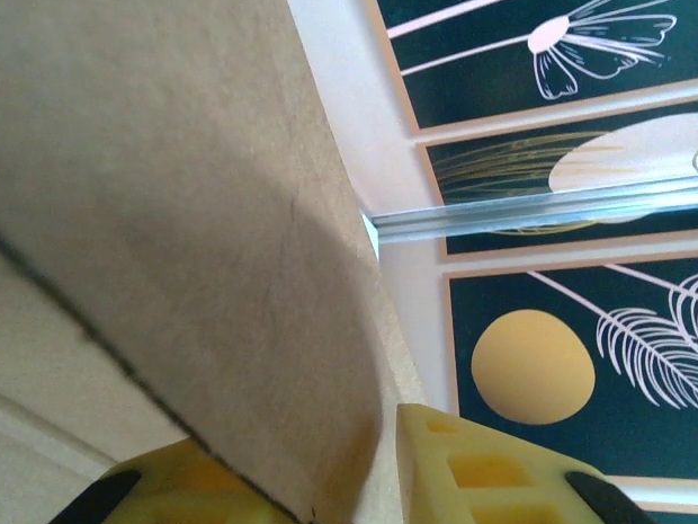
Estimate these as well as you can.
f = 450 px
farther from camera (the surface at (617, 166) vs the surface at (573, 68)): The surface at (617, 166).
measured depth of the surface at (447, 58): 0.42 m.
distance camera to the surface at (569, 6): 0.36 m.
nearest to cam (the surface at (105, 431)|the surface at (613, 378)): The surface at (105, 431).
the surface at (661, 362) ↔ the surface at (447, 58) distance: 0.55 m.
